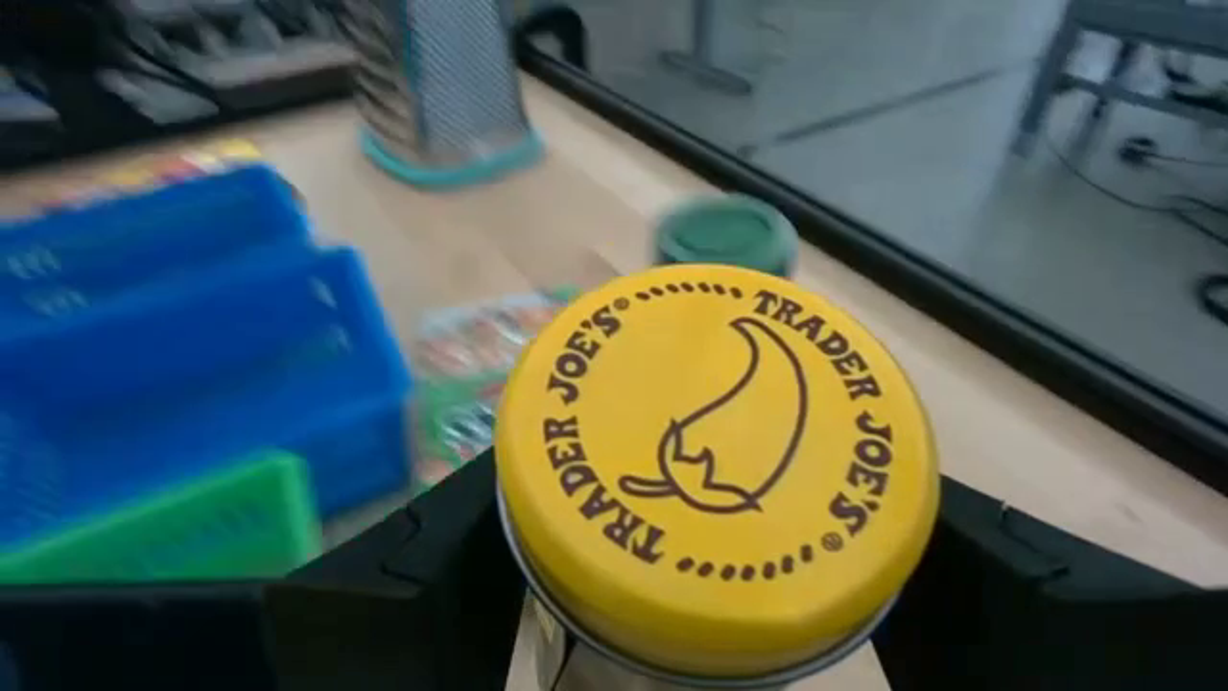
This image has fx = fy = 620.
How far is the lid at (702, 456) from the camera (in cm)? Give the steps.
Physical size ≈ 4.4 cm
Opposite edges: (560, 314), (864, 618)
Size in pixels = √((864 - 560)² + (618 - 314)²) = 430 px
Distance = focal length × physical size / size in pixels = 620 × 4.4 / 430 = 6.3 cm
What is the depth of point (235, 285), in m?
0.271
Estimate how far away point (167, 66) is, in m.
0.528
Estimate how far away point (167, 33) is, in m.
1.710
